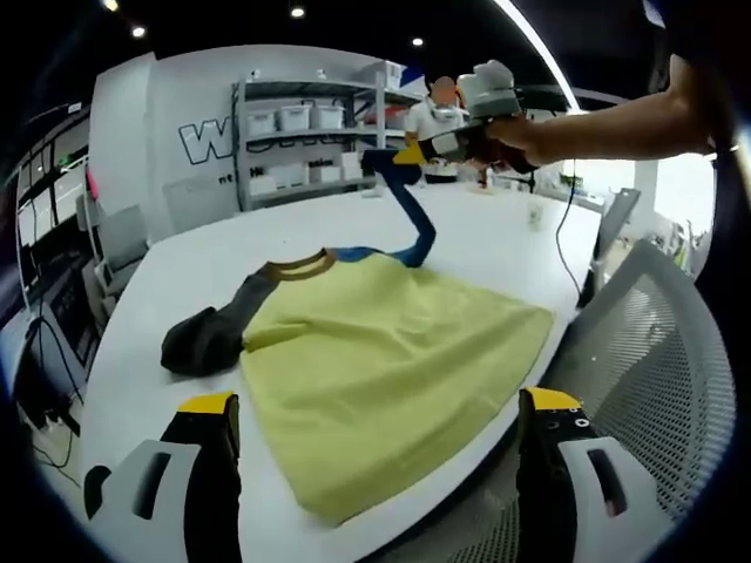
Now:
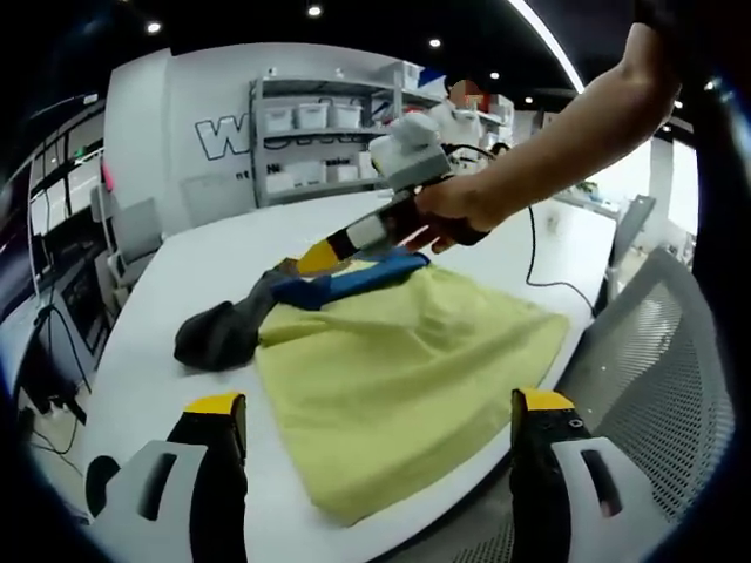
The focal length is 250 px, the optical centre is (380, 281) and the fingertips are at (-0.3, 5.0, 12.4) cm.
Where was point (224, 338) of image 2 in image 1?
[209, 344]
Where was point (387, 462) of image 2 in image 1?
[371, 461]
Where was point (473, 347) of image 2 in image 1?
[456, 343]
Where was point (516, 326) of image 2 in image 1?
[501, 321]
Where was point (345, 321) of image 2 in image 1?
[326, 324]
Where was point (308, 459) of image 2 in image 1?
[293, 460]
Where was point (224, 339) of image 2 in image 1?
[209, 345]
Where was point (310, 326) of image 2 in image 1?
[292, 330]
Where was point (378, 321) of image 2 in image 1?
[359, 323]
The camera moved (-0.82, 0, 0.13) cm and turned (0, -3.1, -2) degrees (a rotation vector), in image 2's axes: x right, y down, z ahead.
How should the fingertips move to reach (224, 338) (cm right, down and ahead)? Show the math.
Same point in image 1: (209, 344)
Lens distortion: too large to triangulate
Depth by eye ~ 23.3 cm
Right of the camera ~ -17.2 cm
Down from the camera ~ 6.3 cm
From the fingertips = (right, down, depth) - fingertips = (-17.2, 6.3, 23.3) - (-0.3, 5.0, 12.4) = (-16.9, 1.3, 10.9) cm
Would the fingertips close on that exact spot? no
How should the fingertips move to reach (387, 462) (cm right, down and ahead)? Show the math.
Same point in image 1: (371, 461)
Lens distortion: too large to triangulate
Depth by eye ~ 14.3 cm
Right of the camera ~ 0.5 cm
Down from the camera ~ 12.9 cm
From the fingertips = (right, down, depth) - fingertips = (0.5, 12.9, 14.3) - (-0.3, 5.0, 12.4) = (0.8, 7.9, 1.9) cm
Would the fingertips close on that exact spot? no
